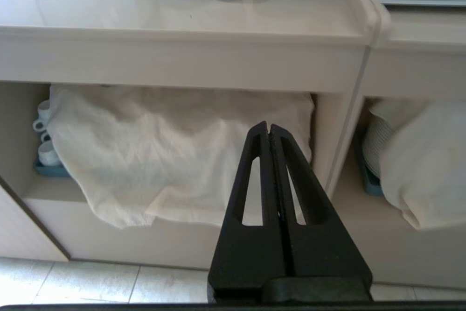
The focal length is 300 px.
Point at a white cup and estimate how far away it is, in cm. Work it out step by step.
Position in the image: (48, 155)
Endpoints: (42, 144), (52, 166)
Apparent span = √((52 − 42)² + (166 − 144)²) = 24 px
Actual span ≈ 6.9 cm
Distance = focal length × actual span / apparent span = 300 × 6.9 / 24 = 86.2 cm
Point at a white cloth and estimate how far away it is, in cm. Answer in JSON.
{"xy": [149, 141], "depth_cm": 77.6}
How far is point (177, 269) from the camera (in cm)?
109.3
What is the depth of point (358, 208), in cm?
81.8
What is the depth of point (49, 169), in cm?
87.9
